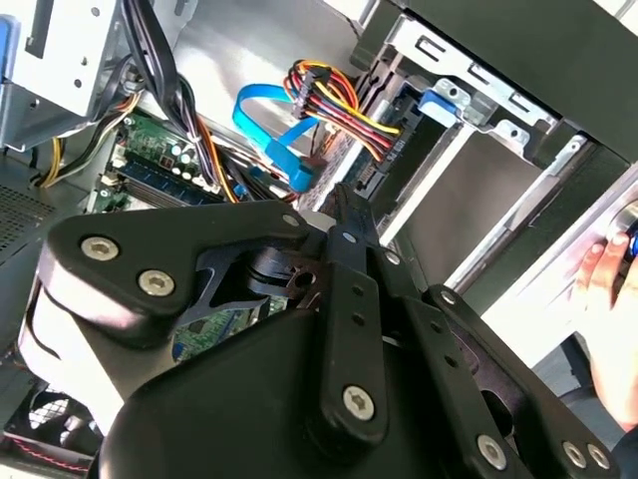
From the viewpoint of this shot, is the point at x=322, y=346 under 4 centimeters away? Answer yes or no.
No.
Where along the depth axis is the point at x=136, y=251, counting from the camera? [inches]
3.1 inches.
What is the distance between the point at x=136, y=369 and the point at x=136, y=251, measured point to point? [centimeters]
2.3 centimeters.
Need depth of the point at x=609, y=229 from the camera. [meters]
0.385 meters.
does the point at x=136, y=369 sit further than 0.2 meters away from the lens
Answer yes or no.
No.
